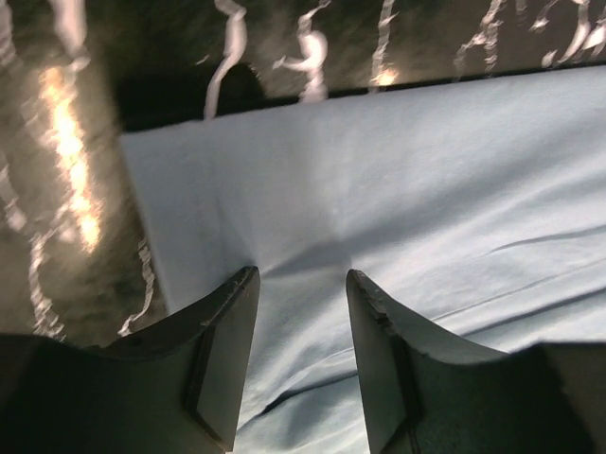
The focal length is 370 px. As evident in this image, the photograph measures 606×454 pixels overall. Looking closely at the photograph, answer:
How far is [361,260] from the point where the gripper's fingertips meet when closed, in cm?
3.4

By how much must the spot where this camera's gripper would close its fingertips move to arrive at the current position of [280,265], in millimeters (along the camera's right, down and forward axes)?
(-8, -5, 6)

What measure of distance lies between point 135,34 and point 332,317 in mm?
134

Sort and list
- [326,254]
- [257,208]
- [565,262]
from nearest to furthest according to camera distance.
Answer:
[257,208] < [326,254] < [565,262]

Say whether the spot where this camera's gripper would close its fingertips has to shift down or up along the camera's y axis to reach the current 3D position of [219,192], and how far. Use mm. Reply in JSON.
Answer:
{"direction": "up", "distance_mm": 33}

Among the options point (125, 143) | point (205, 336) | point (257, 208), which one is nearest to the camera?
point (205, 336)

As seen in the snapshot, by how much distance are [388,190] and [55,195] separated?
12.0 cm

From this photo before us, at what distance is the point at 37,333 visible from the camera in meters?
0.137

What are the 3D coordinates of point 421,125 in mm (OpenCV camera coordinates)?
(46, -41, 145)

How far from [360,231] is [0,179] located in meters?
0.126

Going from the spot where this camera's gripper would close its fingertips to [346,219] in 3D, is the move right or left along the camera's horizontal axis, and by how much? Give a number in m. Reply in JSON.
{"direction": "right", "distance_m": 0.019}

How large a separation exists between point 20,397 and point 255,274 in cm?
10.9

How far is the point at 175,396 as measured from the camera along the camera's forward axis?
0.207 ft

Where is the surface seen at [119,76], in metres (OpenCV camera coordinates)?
(-0.053, -0.044, 0.105)

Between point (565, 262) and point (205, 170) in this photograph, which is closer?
point (205, 170)

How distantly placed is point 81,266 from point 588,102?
218 millimetres

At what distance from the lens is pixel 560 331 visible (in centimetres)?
24.9

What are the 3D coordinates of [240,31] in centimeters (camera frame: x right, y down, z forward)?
(-1.9, -5.9, 10.9)

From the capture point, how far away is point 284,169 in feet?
0.444

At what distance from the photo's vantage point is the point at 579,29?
0.149m

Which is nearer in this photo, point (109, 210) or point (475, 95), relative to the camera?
point (109, 210)

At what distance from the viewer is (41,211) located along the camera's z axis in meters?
0.115

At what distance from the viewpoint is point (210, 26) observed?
0.106 m

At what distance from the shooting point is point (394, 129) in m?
0.142

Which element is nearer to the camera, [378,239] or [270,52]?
[270,52]

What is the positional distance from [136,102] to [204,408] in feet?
0.286

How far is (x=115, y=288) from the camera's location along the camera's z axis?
13.5cm
